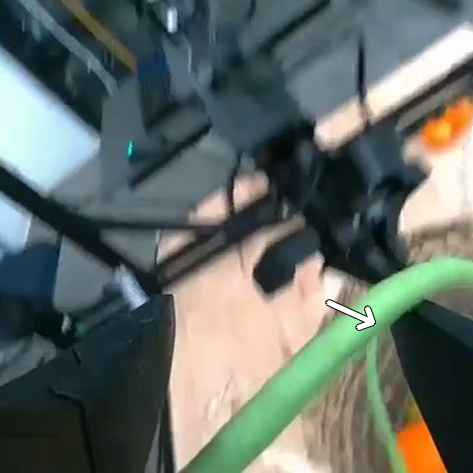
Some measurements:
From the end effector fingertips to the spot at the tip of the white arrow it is 2.9 cm.
